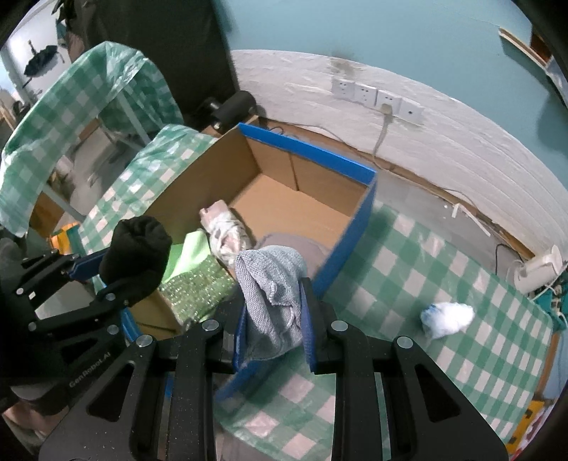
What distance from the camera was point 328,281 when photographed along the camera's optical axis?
0.764 ft

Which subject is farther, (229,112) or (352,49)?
(229,112)

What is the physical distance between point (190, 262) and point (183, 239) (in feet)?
0.140

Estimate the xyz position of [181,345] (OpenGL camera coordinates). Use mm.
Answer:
(-33, -41, -64)

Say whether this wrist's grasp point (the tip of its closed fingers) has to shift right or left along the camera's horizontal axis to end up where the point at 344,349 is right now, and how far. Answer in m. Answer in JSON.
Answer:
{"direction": "right", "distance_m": 0.023}

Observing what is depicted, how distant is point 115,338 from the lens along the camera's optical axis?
81 mm

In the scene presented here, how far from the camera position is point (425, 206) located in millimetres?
707

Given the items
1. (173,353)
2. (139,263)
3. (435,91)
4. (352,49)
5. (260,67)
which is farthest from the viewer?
(260,67)

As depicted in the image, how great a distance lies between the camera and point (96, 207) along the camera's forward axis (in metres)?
0.430

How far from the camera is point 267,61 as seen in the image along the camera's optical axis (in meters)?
0.707

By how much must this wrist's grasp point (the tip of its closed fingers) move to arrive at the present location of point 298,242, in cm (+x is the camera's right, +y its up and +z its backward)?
(2.9, 2.0, -15.9)

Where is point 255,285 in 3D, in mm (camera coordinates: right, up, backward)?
(-9, -26, -101)

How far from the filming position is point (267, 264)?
10.5 centimetres

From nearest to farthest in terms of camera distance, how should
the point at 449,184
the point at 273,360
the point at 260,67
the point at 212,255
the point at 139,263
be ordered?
the point at 139,263, the point at 273,360, the point at 212,255, the point at 449,184, the point at 260,67

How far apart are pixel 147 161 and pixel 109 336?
0.515 metres

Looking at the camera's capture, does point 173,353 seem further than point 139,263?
No

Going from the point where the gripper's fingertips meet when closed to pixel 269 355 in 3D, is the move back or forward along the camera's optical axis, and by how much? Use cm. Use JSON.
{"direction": "back", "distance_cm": 2.9}

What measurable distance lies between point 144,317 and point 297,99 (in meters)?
0.919

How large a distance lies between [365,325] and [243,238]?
0.199m

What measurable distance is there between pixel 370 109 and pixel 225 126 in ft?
1.940

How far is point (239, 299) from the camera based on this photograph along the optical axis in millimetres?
99

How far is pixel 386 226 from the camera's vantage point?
0.294m

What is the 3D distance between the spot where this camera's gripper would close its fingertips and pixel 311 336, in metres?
0.057

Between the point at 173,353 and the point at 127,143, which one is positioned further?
the point at 127,143

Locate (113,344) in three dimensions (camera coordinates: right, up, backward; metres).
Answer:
(-0.083, -0.059, -0.078)

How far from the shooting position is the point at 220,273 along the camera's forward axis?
0.979ft

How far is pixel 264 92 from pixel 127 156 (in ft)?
3.151
